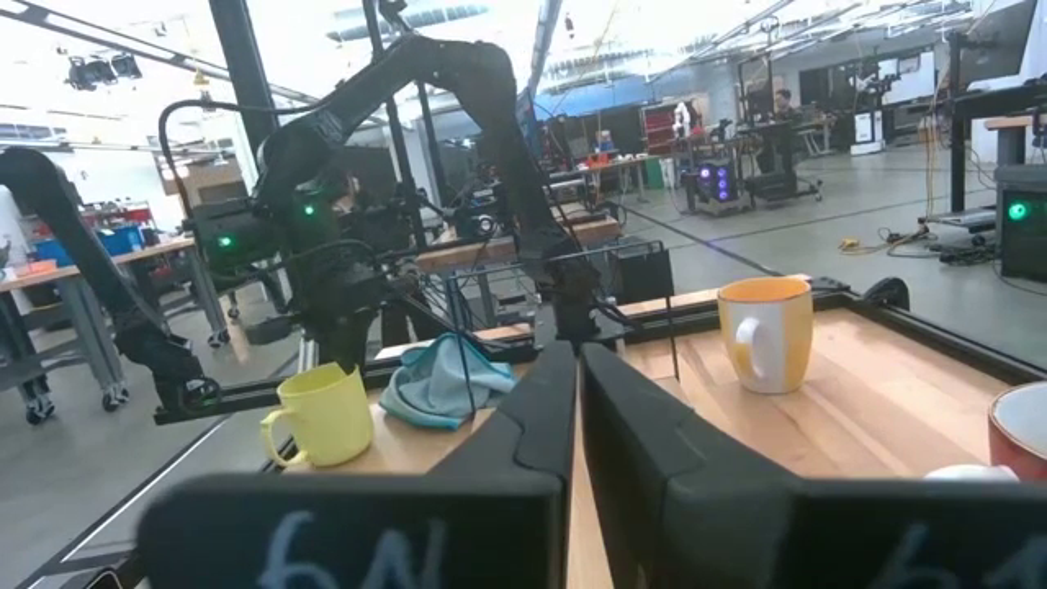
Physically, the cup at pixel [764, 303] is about 12.3 cm in length.
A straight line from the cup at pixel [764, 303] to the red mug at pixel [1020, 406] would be 26.1 cm long.
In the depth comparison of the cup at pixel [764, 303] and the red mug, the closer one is the red mug.
